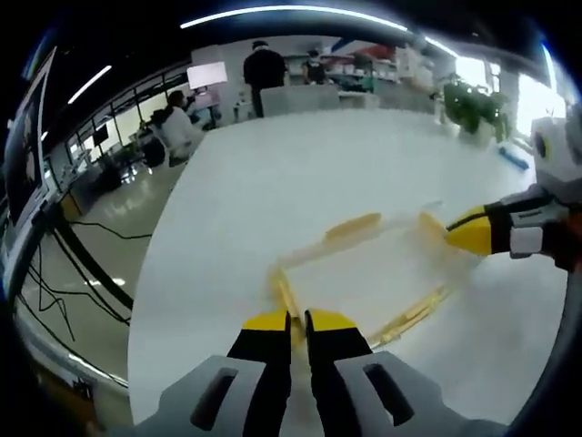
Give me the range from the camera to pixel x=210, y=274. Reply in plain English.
Roughly 177 millimetres from the viewpoint.
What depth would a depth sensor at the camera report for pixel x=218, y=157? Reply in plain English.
The camera is 446 millimetres from pixel x=218, y=157.
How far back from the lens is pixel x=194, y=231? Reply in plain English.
The depth is 232 millimetres.
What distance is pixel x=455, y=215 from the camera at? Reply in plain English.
It's roughly 201 millimetres from the lens.
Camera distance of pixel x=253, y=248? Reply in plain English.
The depth is 200 millimetres.
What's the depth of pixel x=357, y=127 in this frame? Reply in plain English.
554 millimetres, roughly.
